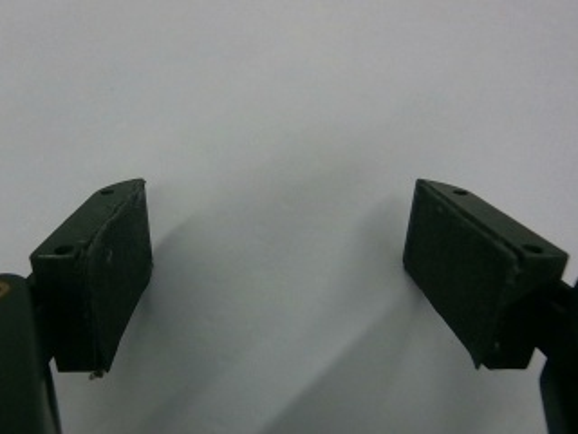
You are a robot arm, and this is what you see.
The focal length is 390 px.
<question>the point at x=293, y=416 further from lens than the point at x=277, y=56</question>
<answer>no</answer>
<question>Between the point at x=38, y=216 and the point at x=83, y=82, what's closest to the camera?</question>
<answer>point at x=38, y=216</answer>
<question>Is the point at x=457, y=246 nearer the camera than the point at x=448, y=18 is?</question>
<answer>yes</answer>
